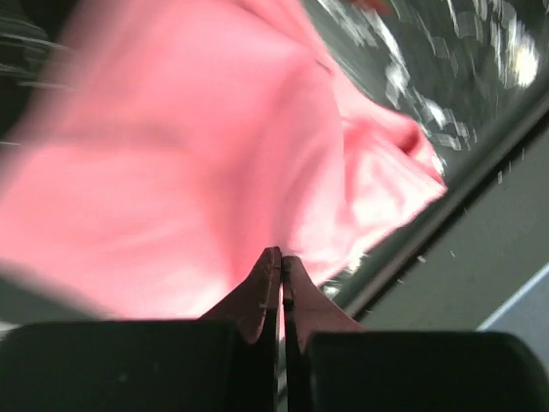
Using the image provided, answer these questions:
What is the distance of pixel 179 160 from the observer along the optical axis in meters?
0.221

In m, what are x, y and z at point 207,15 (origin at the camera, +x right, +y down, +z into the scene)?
(-0.033, -0.095, 0.190)

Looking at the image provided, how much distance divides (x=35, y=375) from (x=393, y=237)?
0.927 ft

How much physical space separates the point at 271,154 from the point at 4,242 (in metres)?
0.159

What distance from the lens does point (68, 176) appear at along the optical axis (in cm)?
21.2

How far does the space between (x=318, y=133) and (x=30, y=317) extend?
0.225 metres

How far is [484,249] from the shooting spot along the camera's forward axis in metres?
0.312

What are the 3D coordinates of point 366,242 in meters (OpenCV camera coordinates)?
(0.059, 0.023, 0.241)

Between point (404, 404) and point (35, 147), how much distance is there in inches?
9.04

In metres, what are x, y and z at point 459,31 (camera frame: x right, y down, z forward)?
(0.112, -0.105, 0.225)

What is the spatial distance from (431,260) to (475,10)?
0.601ft

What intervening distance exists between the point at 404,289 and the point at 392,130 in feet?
0.480

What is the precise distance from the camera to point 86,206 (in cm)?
21.7

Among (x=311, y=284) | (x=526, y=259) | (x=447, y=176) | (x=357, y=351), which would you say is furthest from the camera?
(x=526, y=259)

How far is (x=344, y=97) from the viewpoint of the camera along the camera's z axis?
0.222 m

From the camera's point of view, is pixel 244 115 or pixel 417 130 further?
pixel 417 130

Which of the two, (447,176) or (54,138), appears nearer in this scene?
(54,138)

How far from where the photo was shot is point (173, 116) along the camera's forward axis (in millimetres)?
211

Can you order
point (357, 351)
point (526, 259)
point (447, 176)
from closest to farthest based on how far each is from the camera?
point (357, 351) → point (447, 176) → point (526, 259)

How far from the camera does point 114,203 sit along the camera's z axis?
0.220 m

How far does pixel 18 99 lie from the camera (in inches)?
7.74

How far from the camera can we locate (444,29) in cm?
22.3

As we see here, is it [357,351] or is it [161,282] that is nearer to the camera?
[357,351]
